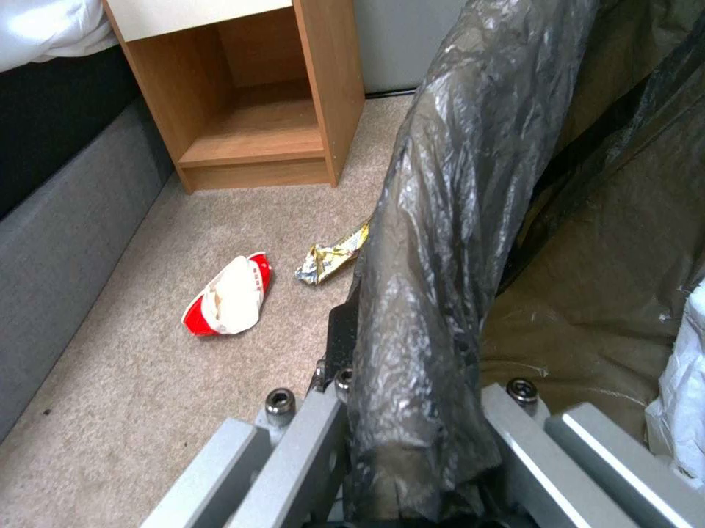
Operator: In this picture, how far from the camera is the surface at [313, 240]? Round it. Write numbers in words.
Robot: Sixty-five centimetres
Operator: What's the depth to the surface at [78, 185]? Round it. Write numbers in words.
Robot: Fifty-nine centimetres
Operator: the camera and the surface at [316, 105] less than 40 centimetres apart?
Robot: Nope
Operator: Between the surface at [90, 424] and the surface at [393, 100], which is nearer the lens?
Robot: The surface at [90, 424]
Operator: I need to know which of the surface at [103, 344] and the surface at [264, 170] is farther from the camera.
Robot: The surface at [264, 170]
